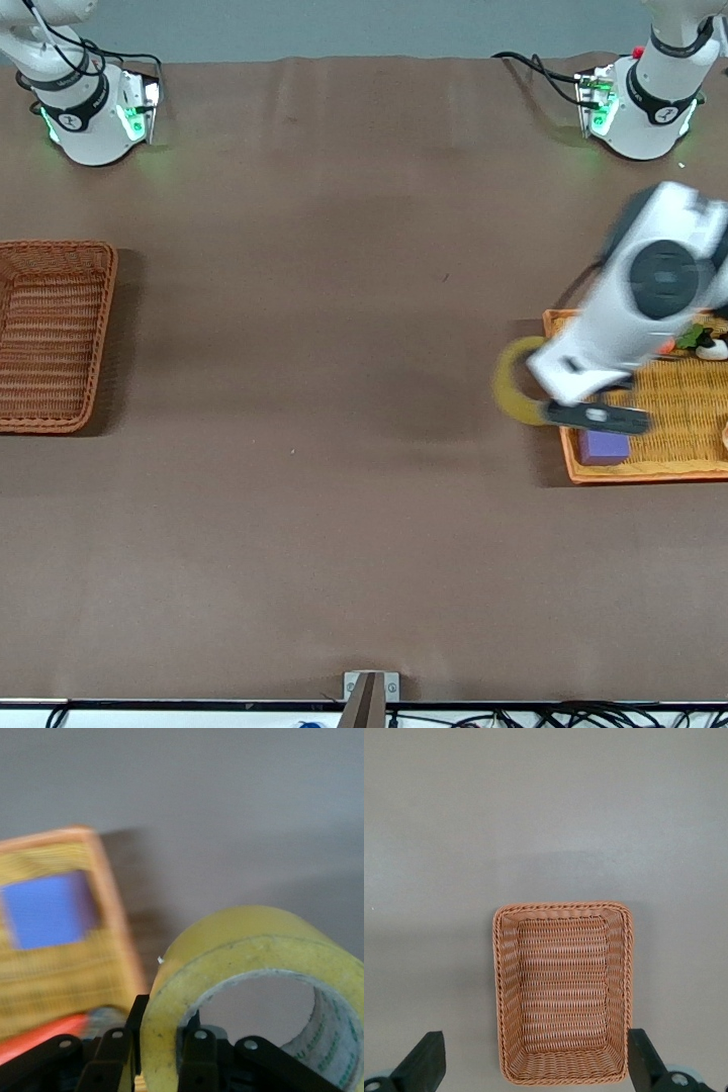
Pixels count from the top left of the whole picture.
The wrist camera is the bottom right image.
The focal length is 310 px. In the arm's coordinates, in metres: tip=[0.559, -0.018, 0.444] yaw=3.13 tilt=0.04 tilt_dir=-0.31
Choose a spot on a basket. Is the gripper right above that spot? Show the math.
Basket: pixel (564, 906)
Spot straight below the gripper: (557, 929)
Gap right in the image ≈ 0.013 m
Gap up in the image ≈ 0.046 m
Image right, in the arm's axes = (cos(yaw), sin(yaw)) = (cos(3.13), sin(3.13)) = (-1.000, 0.012)
Image up, in the arm's axes = (-sin(yaw), cos(yaw)) = (-0.012, -1.000)
Move = gap right × image right + gap up × image up = 0.013 × (-1.000, 0.012) + 0.046 × (-0.012, -1.000) = (-0.014, -0.046) m
Goal = tip + move = (0.559, -0.018) + (-0.014, -0.046) = (0.545, -0.064) m
Length of the move = √((-0.014)² + (-0.046)²) = 0.048 m
Lined up (within 0.02 m)? 0.048 ≥ 0.02, so no
